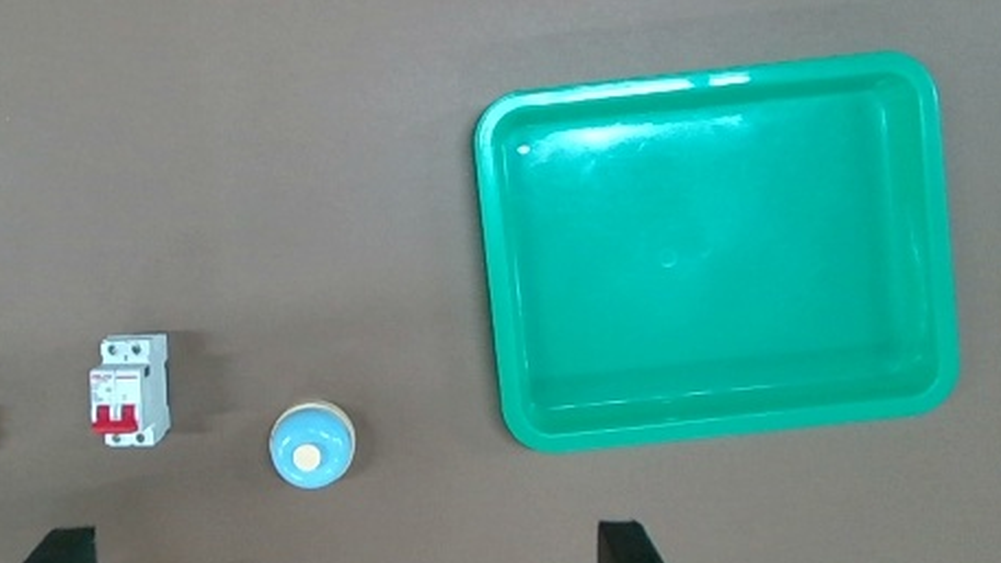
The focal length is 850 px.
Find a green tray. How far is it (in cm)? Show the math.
Location: (717, 244)
Edges: (489, 277), (947, 228)
Size in the image = √((947 - 489)² + (277 - 228)²) = 461 px
Actual size ≈ 33.3 cm
Distance = focal length · actual size / size in the image = 850 · 33.3 / 461 = 61.4 cm
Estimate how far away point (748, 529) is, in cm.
64.5
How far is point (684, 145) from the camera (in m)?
0.632
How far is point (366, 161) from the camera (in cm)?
63.9
